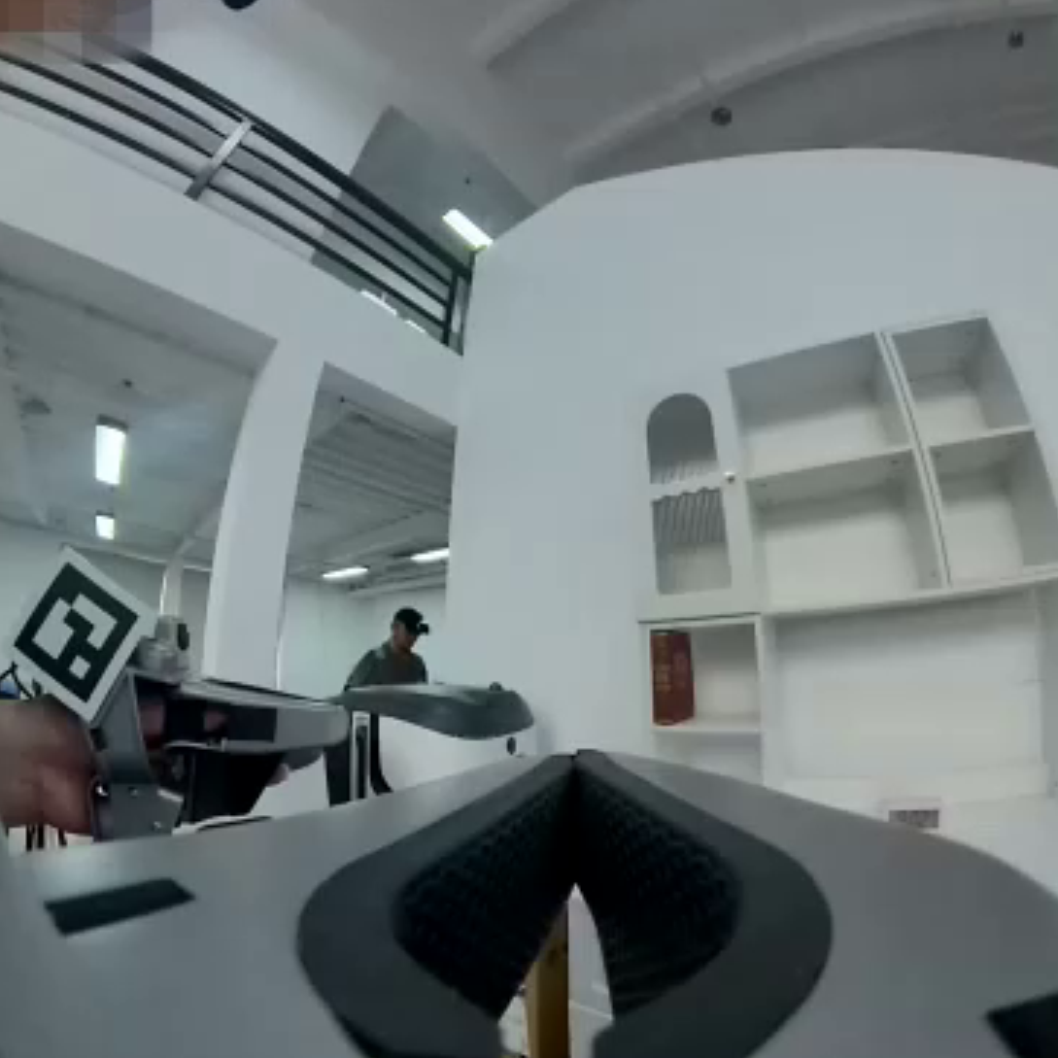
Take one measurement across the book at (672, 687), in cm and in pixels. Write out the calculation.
Physical span ≈ 22.3 cm
Edge pixels: (669, 630), (675, 723)
Span in the image = √((675 − 669)² + (723 − 630)²) = 93 px
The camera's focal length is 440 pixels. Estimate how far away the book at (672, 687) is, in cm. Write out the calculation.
Depth = focal length × physical span ÷ span in the image = 440 × 22.3 ÷ 93 = 105.5 cm
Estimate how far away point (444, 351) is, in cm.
229.5
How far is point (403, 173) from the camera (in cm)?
318.4
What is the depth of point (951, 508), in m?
0.939
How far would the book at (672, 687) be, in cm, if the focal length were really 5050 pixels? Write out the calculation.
Depth = focal length × physical span ÷ span in the image = 5050 × 22.3 ÷ 93 = 1210.9 cm
